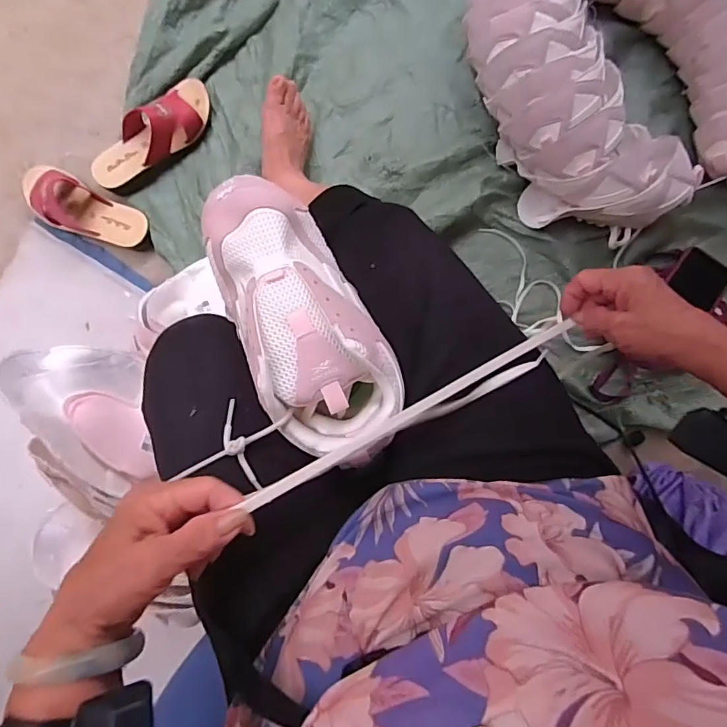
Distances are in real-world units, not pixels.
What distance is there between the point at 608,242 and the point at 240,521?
2.271ft

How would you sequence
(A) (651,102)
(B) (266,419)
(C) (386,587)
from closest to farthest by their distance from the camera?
(C) (386,587) → (B) (266,419) → (A) (651,102)

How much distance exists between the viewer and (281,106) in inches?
28.31

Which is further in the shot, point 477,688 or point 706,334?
point 706,334

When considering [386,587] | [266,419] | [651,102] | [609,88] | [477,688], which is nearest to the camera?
[477,688]

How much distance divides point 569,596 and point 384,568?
122mm

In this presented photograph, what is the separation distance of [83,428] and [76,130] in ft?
1.84

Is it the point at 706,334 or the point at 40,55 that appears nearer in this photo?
the point at 706,334

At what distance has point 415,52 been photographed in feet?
2.58

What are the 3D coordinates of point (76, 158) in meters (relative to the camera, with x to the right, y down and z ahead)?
(-0.476, -0.345, 0.812)

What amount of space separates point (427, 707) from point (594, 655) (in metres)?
0.07

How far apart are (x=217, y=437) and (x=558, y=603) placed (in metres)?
0.26

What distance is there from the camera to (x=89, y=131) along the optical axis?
812 millimetres

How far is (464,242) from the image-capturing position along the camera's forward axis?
0.78m

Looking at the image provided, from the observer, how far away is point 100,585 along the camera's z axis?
10.94 inches

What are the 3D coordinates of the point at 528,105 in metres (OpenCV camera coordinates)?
(0.227, -0.355, 0.648)

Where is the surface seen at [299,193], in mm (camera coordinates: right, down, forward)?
(-91, -250, 706)

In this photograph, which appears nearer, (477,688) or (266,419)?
(477,688)

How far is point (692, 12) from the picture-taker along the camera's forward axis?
0.69 metres

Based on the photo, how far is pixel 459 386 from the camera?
378 mm

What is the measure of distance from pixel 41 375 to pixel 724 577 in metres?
0.86

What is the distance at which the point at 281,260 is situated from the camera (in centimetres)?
39.8

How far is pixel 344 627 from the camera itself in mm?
305
